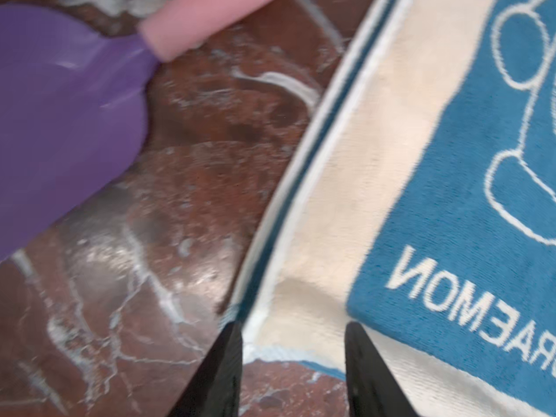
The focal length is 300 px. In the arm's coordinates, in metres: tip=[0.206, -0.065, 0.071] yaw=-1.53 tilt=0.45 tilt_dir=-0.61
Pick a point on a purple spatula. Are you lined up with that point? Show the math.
Purple spatula: pixel (9, 127)
Where the gripper would land: (256, 263)
Gap right in the image ≈ -0.091 m
Gap up in the image ≈ 0.065 m
Image right, in the arm's axes = (cos(yaw), sin(yaw)) = (cos(-1.53), sin(-1.53)) = (0.041, -0.999)
Image up, in the arm's axes = (-sin(yaw), cos(yaw)) = (0.999, 0.041)
Move = gap right × image right + gap up × image up = -0.091 × (0.041, -0.999) + 0.065 × (0.999, 0.041) = (0.061, 0.094) m
New position = tip + move = (0.206, -0.065) + (0.061, 0.094) = (0.267, 0.029) m
Distance to move = √(0.061² + 0.094²) = 0.112 m
Lined up (within 0.02 m)? 0.112 ≥ 0.02, so no
